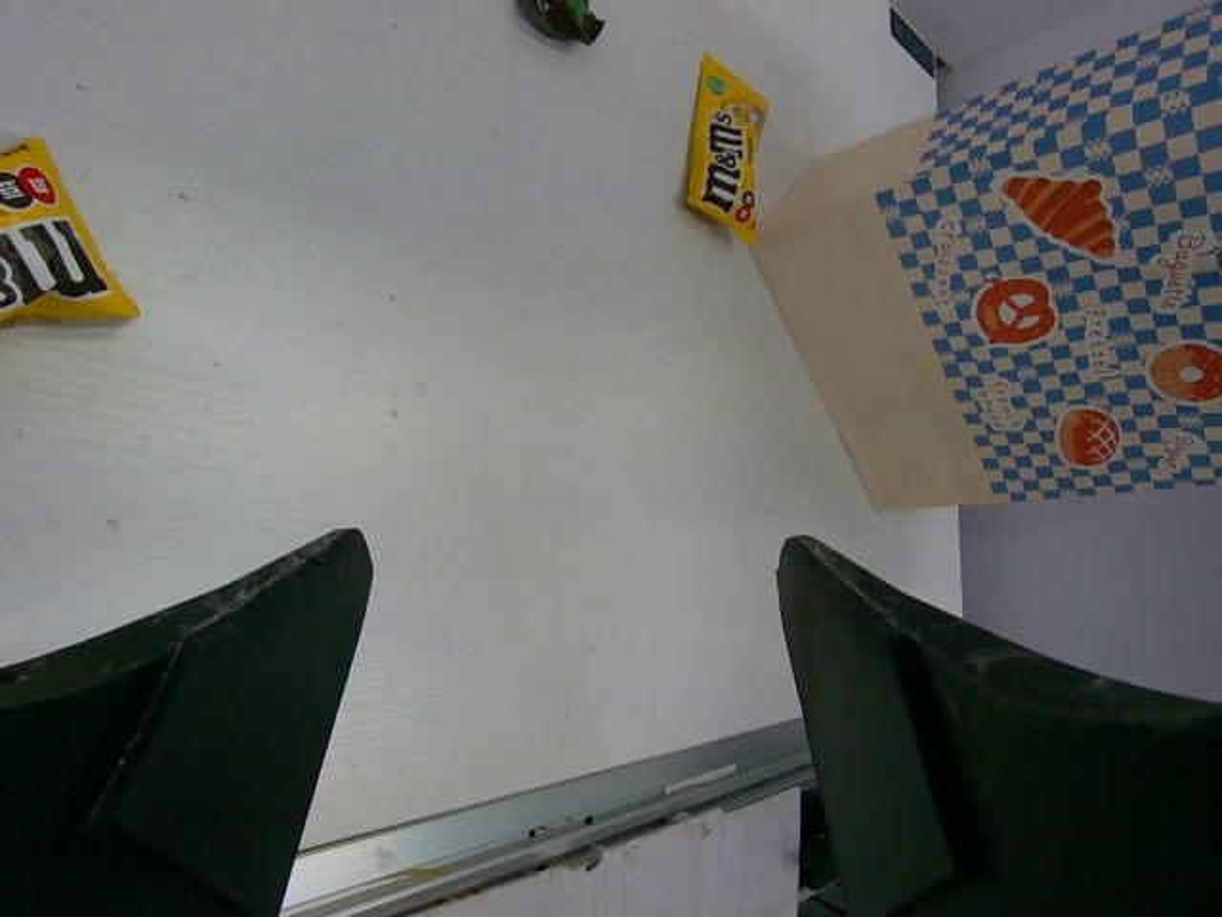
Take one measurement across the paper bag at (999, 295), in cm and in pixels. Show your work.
True size ≈ 29.8 cm
Opposite edges: (985, 96), (1014, 500)
Apparent size = √((1014 - 985)² + (500 - 96)²) = 405 px
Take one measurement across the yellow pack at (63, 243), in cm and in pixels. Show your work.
True size ≈ 5.2 cm
Opposite edges: (58, 170), (69, 319)
Apparent size = √((69 - 58)² + (319 - 170)²) = 149 px
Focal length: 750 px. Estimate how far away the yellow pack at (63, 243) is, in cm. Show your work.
Distance from the camera = focal length · true size / apparent size = 750 · 5.2 / 149 = 26.2 cm
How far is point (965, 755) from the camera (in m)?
0.074
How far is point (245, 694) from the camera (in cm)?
10.0
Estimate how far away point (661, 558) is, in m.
0.473
